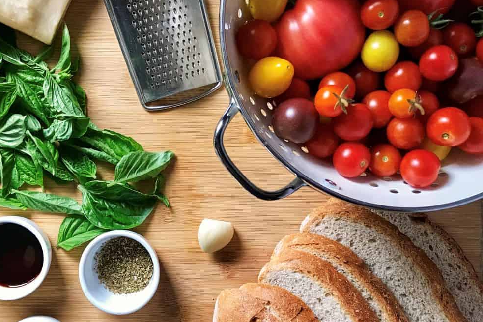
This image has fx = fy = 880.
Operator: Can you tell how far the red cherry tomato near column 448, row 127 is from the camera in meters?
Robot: 0.68
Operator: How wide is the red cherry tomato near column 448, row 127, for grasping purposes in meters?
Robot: 0.03
